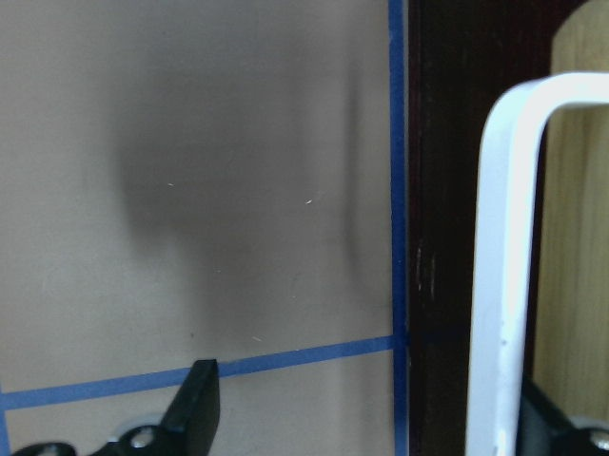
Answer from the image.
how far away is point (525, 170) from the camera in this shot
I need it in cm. about 13.2 cm
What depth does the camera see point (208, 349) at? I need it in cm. about 26.9 cm
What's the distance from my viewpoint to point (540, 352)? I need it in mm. about 164 mm
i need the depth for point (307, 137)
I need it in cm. about 26.4 cm
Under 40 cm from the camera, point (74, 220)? yes
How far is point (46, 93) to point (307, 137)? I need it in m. about 0.139 m
